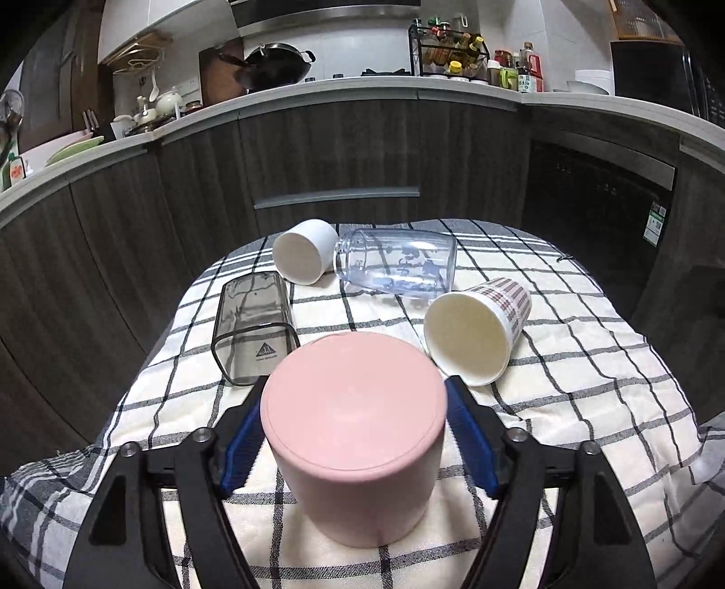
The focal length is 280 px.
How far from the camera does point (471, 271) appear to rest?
0.34 m

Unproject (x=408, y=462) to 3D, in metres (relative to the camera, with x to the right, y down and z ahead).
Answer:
(0.012, 0.040, 0.063)

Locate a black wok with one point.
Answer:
(277,64)

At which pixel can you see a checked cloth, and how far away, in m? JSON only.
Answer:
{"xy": [567, 363], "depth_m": 0.202}

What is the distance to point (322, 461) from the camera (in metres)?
0.06

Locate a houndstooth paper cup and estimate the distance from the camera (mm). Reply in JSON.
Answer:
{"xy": [476, 331], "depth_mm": 181}

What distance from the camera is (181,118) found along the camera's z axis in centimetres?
67.1

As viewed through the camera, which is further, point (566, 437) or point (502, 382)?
point (502, 382)

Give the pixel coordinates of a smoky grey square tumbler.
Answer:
(252, 324)

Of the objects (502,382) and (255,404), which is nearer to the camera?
(255,404)

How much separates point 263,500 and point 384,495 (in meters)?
0.12

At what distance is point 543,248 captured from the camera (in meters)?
0.38

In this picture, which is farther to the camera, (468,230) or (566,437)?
(468,230)

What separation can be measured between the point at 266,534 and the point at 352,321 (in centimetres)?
20.5

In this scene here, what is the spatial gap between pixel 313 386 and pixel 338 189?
922mm

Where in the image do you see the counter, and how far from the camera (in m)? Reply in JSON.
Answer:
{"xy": [363, 93], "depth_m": 0.689}

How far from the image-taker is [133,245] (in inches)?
28.17

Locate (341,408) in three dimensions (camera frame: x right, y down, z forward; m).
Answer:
(-0.005, 0.029, 0.076)

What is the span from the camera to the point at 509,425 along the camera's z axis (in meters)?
0.17

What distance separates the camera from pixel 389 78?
0.64 m

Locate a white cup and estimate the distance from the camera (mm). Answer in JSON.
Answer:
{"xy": [302, 257], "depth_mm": 311}

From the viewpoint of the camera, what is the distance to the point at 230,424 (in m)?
0.08

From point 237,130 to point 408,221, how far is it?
69.2cm
